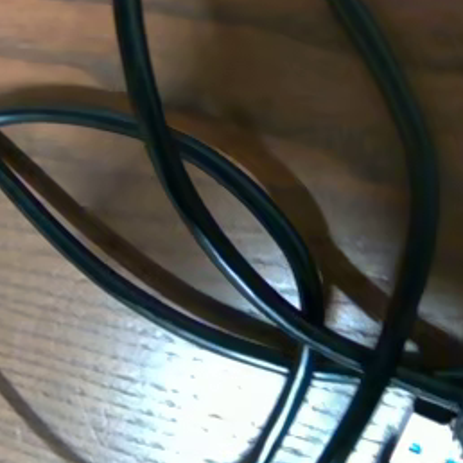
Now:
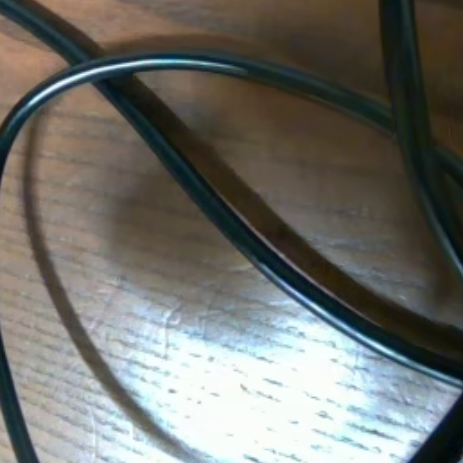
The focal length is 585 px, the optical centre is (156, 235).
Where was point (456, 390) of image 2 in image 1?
[280, 375]
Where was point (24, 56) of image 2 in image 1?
out of view
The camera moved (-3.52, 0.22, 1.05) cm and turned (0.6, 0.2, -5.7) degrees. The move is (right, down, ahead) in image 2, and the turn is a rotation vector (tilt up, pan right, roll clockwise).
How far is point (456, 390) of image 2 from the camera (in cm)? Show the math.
Same point in image 1: (280, 375)
Lens distortion: small
Corrected for the turn = (280, 375) rotated by (-0.6, -0.2, 5.7) degrees = (263, 393)
Parallax in x = 263 - 456 = -193 px
Pixels from centre = 263 - 156 = 107 px
Depth = (focal length * move right - pixels from centre * move ahead) / parallax = (585 * (-3.52) - 107 * 1.05) / (-193) = (-2059.2 - 112.35) / (-193) = -2171.55 / (-193) = 11.3 cm
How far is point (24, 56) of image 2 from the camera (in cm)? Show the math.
Same point in image 1: out of view, so can't triangulate
Depth: about 13.7 cm
